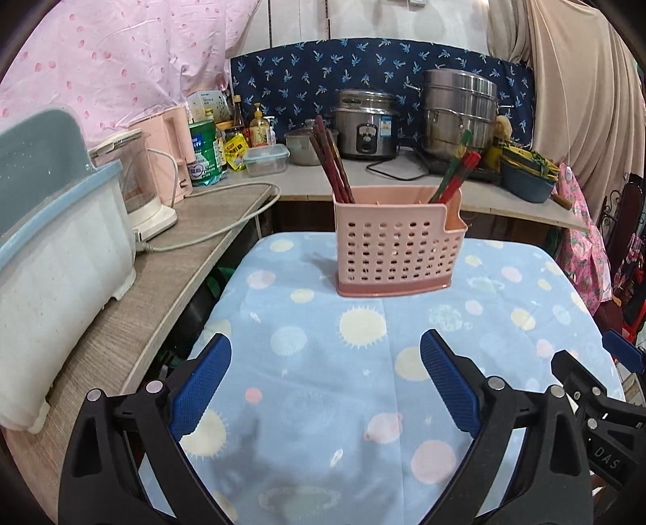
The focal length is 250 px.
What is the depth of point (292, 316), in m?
0.333
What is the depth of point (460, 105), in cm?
55.5
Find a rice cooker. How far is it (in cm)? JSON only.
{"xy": [365, 126], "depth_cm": 73.0}
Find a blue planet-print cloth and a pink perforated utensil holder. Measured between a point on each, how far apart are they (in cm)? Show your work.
Blue planet-print cloth: at (324, 404), depth ≈ 23.1 cm
Pink perforated utensil holder: at (393, 246), depth ≈ 30.5 cm
Gap across the image ≈ 19.0 cm
Depth gap = 30.5 − 23.1 = 7.4 cm
Straight-line distance = √(gap across the image² + depth gap²) = √(19.0² + 7.4²) = 20.4 cm
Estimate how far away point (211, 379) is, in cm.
8.8
